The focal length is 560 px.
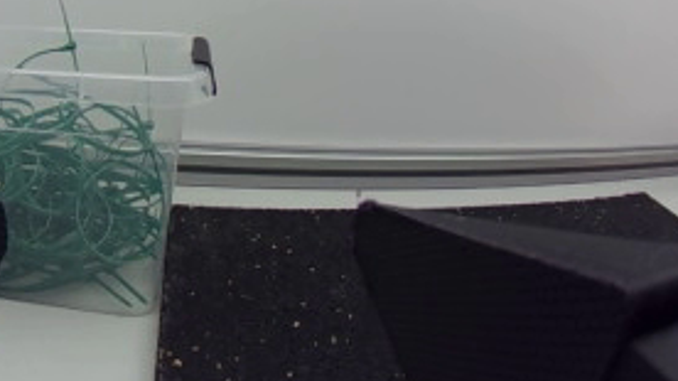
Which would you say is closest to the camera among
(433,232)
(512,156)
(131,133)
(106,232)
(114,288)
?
(433,232)

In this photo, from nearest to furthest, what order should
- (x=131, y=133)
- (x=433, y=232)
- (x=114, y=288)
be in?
(x=433, y=232)
(x=131, y=133)
(x=114, y=288)

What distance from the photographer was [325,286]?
42.6 cm

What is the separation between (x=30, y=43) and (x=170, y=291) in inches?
9.59

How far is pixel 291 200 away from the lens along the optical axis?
1.942 ft

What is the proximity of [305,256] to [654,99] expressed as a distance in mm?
668

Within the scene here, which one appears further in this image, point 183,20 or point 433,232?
point 183,20

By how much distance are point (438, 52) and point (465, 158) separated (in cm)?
13.2

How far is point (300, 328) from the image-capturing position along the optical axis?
1.223 ft

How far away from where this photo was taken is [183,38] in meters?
0.439

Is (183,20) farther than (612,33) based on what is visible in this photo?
No

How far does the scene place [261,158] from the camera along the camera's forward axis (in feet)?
2.002

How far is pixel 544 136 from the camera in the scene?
0.758m

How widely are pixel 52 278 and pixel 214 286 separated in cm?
11.7

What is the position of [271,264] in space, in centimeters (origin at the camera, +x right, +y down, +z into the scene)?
(-5.2, 5.9, 44.5)

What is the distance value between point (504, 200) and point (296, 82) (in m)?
0.293

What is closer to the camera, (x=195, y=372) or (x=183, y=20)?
(x=195, y=372)

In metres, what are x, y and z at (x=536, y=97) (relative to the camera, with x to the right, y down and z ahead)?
(0.276, -0.112, 0.730)

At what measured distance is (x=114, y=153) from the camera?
0.305 meters

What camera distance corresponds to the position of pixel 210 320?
1.188 feet

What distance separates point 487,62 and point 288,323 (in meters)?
0.456

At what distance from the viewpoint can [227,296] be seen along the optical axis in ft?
1.284

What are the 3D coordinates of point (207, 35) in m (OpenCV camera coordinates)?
(-0.143, -0.170, 0.582)
